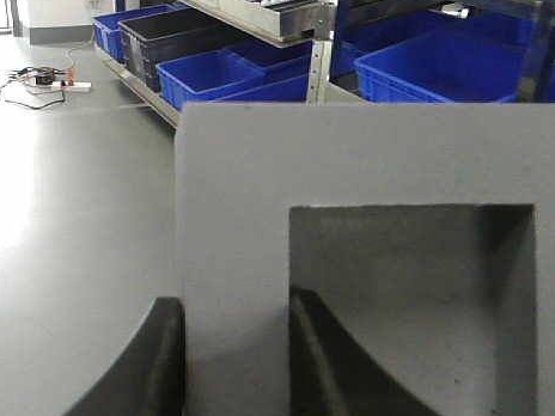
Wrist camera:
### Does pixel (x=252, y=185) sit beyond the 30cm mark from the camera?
no

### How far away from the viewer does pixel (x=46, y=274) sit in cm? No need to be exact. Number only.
175

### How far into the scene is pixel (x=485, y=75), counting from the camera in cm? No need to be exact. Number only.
165

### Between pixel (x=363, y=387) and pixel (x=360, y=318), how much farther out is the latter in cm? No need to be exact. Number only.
5

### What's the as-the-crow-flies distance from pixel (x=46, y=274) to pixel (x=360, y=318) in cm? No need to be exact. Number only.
178

